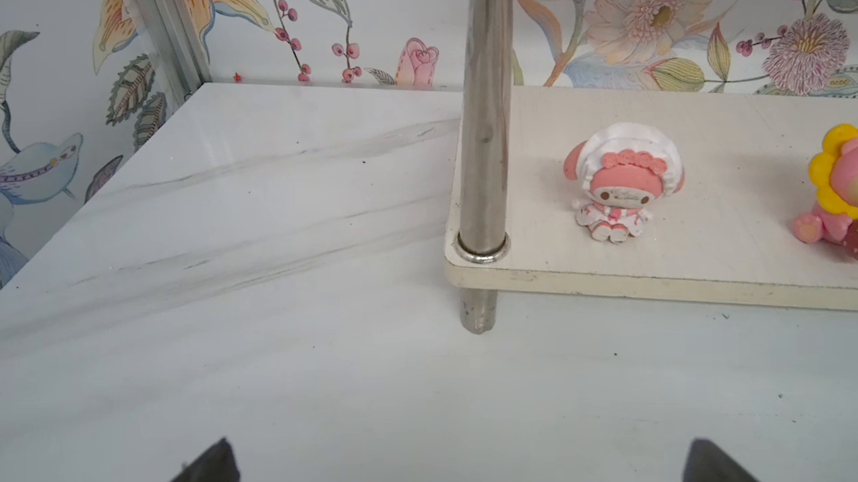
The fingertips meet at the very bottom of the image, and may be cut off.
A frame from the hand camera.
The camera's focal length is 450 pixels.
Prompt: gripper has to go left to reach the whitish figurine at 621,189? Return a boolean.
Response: false

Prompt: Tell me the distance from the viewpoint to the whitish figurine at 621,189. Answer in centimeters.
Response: 22.5 centimetres

